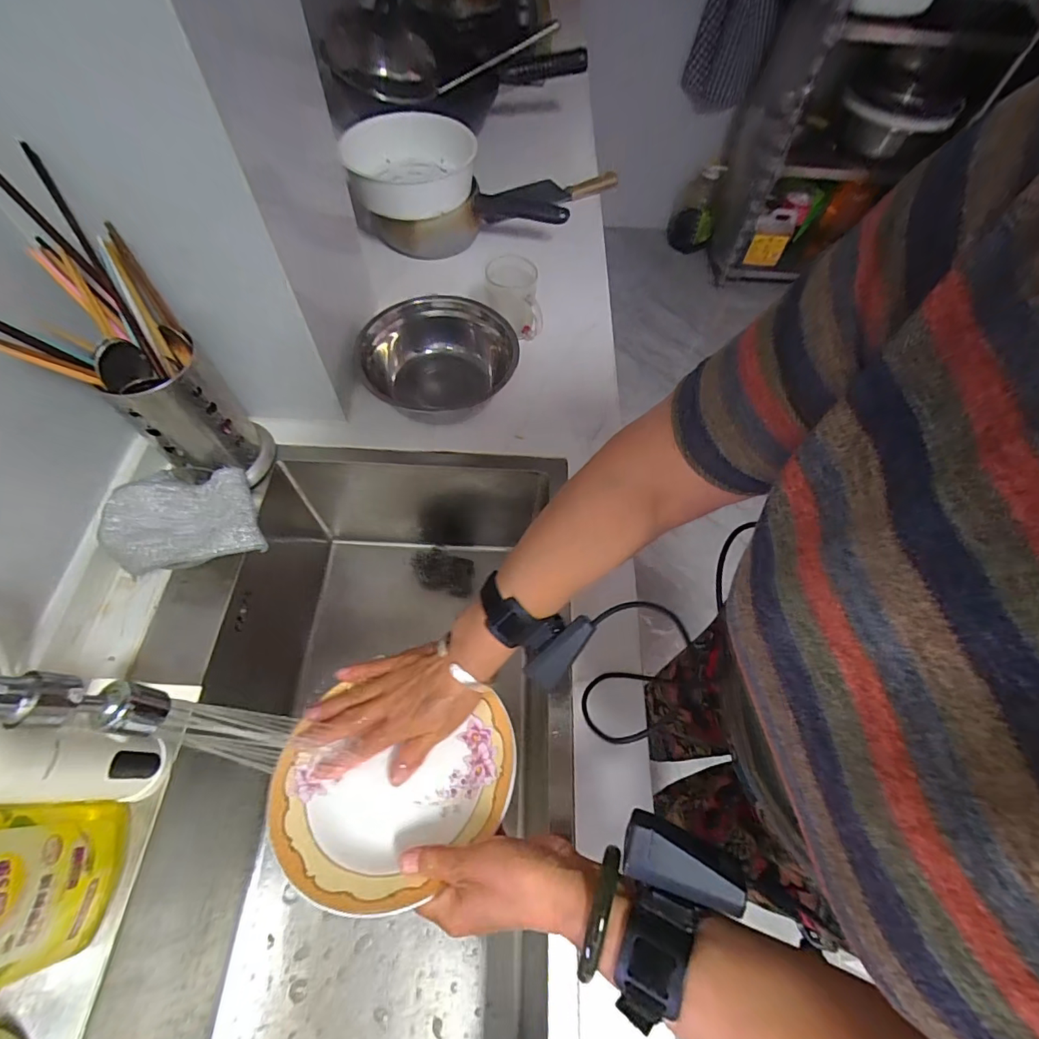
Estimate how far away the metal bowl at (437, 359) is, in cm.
64.3
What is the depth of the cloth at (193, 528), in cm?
50.4
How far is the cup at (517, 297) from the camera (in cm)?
70.5
